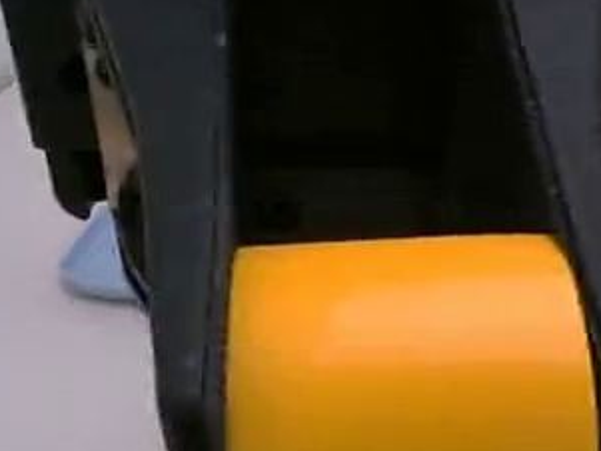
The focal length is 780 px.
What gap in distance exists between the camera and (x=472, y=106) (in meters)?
0.108

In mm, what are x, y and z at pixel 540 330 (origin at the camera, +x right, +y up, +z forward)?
(21, -9, 65)

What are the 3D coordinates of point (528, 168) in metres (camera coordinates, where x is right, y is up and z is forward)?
(0.024, 0.006, 0.082)

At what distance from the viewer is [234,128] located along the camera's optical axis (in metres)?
0.085

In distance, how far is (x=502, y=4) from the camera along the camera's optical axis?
91mm

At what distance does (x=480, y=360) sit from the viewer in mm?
64

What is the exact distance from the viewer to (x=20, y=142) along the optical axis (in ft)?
2.575

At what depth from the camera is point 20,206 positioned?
0.674 m

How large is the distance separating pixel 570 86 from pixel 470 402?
0.128 ft

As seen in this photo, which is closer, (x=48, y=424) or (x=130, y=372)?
(x=48, y=424)

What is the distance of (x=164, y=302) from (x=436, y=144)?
79 mm

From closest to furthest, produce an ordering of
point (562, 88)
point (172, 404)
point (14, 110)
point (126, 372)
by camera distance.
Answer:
point (172, 404)
point (562, 88)
point (126, 372)
point (14, 110)

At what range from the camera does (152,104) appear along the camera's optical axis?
8.0 cm

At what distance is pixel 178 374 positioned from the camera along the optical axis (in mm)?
63

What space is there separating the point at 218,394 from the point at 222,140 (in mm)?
26

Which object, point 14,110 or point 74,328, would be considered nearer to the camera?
point 74,328

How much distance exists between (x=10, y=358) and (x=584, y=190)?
1.576 feet
